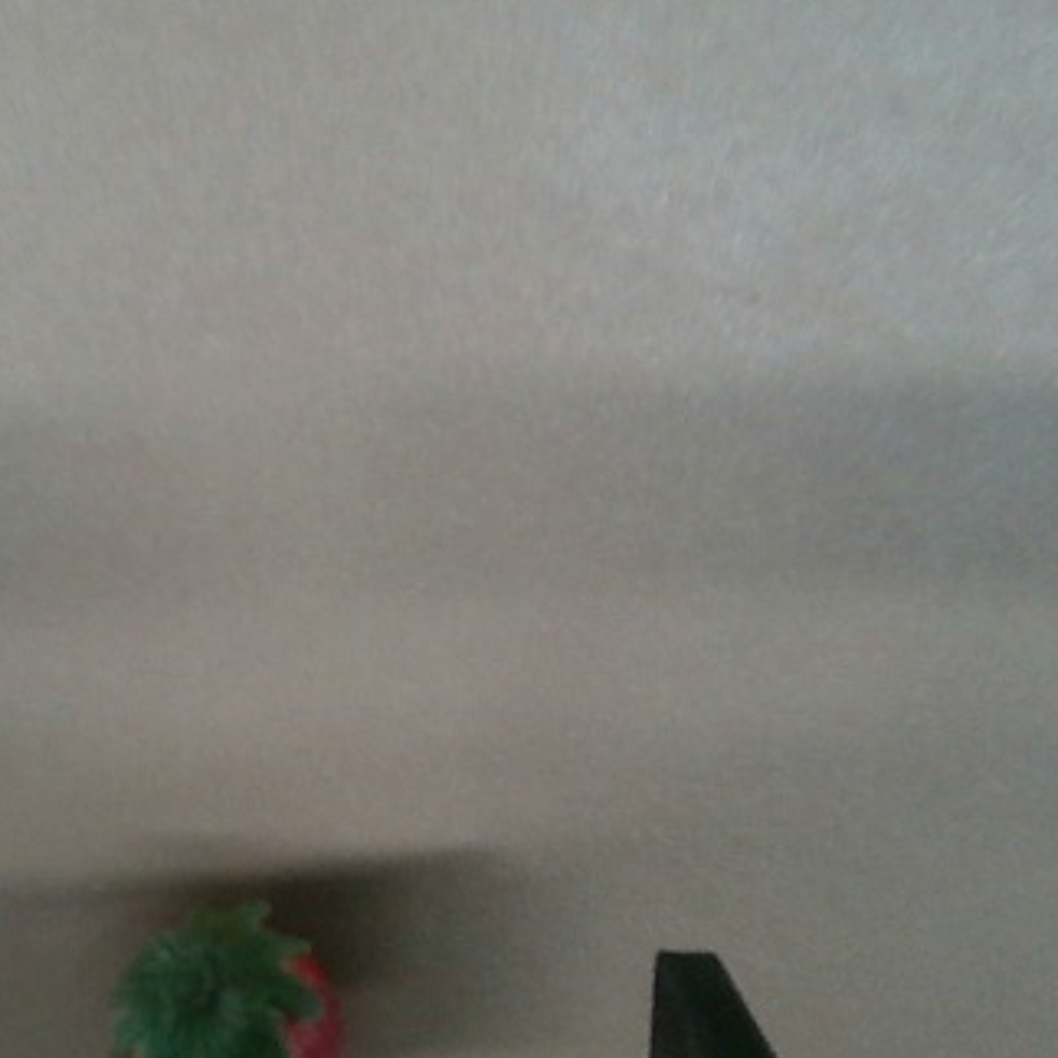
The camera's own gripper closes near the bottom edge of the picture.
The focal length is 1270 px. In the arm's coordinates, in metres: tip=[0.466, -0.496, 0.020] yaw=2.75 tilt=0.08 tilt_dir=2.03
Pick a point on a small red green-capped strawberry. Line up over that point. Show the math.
Small red green-capped strawberry: pixel (230, 1017)
Where the gripper would land: (281, 980)
Offset right in the picture ≈ -0.007 m
Offset up in the picture ≈ -0.003 m
Picture right, in the arm's axes = (cos(yaw), sin(yaw)) = (cos(2.75), sin(2.75)) = (-0.924, 0.382)
Picture up, in the arm's axes = (-sin(yaw), cos(yaw)) = (-0.382, -0.924)
Move = offset right × picture right + offset up × picture up = -0.007 × (-0.924, 0.382) + (-0.003) × (-0.382, -0.924) = (0.008, 0.000) m
New position = tip + move = (0.466, -0.496) + (0.008, 0.000) = (0.474, -0.496) m
Distance to move = √(0.008² + 0.000²) = 0.008 m
Lined up already (within 0.02 m)? 0.008 < 0.02, so yes
